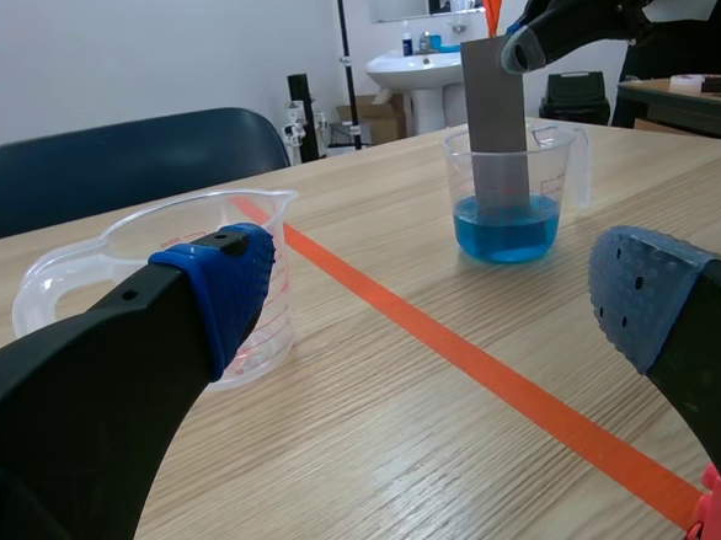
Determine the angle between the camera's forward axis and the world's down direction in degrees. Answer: 63 degrees
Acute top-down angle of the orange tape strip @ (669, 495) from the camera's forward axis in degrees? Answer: 29 degrees
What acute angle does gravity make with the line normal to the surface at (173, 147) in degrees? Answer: 53 degrees
